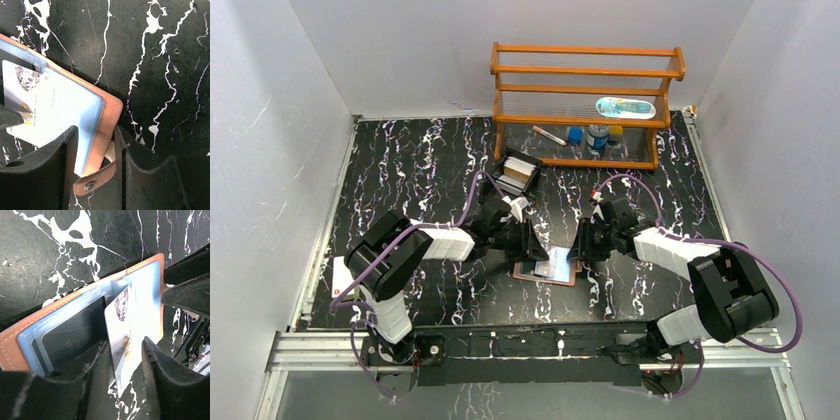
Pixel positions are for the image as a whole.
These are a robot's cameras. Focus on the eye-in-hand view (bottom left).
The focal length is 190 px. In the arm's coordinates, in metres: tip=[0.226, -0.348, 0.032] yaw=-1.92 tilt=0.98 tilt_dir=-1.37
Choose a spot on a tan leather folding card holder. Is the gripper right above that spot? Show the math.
Tan leather folding card holder: at (12, 343)
Spot straight below the gripper: (122, 338)
Gap right in the image ≈ -0.073 m
Gap up in the image ≈ 0.028 m (as if seen from straight overhead; perspective puts the point's pixel below the landing spot)
Image right, in the arm's axes = (cos(yaw), sin(yaw)) = (cos(-1.92), sin(-1.92)) = (-0.342, -0.940)
Image up, in the arm's axes = (-sin(yaw), cos(yaw)) = (0.940, -0.342)
Move = gap right × image right + gap up × image up = -0.073 × (-0.342, -0.940) + 0.028 × (0.940, -0.342) = (0.051, 0.059) m
Target = tip + move = (0.226, -0.348) + (0.051, 0.059) = (0.277, -0.289) m
Distance to move = √(0.051² + 0.059²) = 0.078 m
Lined up (within 0.02 m)? 0.078 ≥ 0.02, so no
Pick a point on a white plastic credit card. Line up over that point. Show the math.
White plastic credit card: at (120, 319)
Spot straight below the gripper: (122, 338)
Gap right in the image ≈ -0.002 m
Gap up in the image ≈ 0.017 m
Image right, in the arm's axes = (cos(yaw), sin(yaw)) = (cos(-1.92), sin(-1.92)) = (-0.342, -0.940)
Image up, in the arm's axes = (-sin(yaw), cos(yaw)) = (0.940, -0.342)
Move = gap right × image right + gap up × image up = -0.002 × (-0.342, -0.940) + 0.017 × (0.940, -0.342) = (0.017, -0.004) m
Target = tip + move = (0.226, -0.348) + (0.017, -0.004) = (0.243, -0.352) m
Distance to move = √(0.017² + (-0.004)²) = 0.017 m
Lined up already (within 0.02 m)? 0.017 < 0.02, so yes
